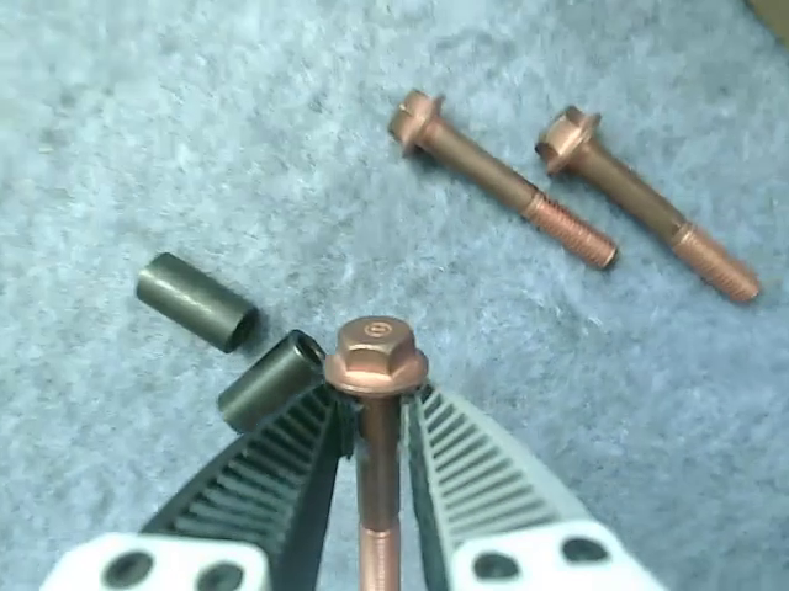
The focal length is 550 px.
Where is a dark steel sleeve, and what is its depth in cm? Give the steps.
Position in the image: (170, 286)
Endpoints: (143, 268), (248, 334)
Span in pixels = √((248 - 143)² + (334 - 268)²) = 124 px
True span ≈ 3.8 cm
Distance = focal length × true span / span in pixels = 550 × 3.8 / 124 = 16.9 cm
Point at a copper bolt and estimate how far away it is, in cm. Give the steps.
Position in the image: (417, 123)
Endpoints: (399, 106), (576, 255)
Span in pixels = √((576 - 399)² + (255 - 106)²) = 231 px
True span ≈ 6.7 cm
Distance = focal length × true span / span in pixels = 550 × 6.7 / 231 = 16.0 cm
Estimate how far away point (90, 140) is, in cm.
18.4
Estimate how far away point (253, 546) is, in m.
0.075
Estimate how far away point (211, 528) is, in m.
0.079
